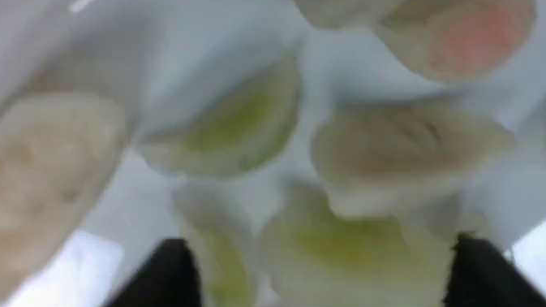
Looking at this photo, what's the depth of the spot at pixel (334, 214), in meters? The camera is 0.193 meters from the spot at pixel (334, 214).
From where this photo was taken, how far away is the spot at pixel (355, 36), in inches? Close to 7.5 inches.
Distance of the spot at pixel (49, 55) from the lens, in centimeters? Looks like 17.5 centimeters.
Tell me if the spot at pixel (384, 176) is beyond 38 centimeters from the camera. no
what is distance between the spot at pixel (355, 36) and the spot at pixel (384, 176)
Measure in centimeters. Around 3.9 centimeters.
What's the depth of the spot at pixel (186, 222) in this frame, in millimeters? Estimated at 194 millimeters.
